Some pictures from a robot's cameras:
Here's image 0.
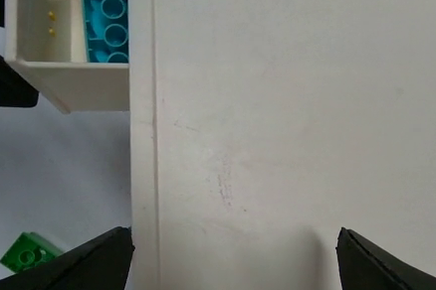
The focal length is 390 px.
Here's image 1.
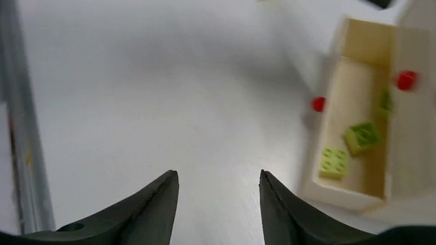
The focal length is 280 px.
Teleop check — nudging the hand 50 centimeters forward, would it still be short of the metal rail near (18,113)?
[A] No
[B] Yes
A
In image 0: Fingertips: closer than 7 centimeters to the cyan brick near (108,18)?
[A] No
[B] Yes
A
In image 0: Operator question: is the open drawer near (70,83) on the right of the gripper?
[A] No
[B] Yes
A
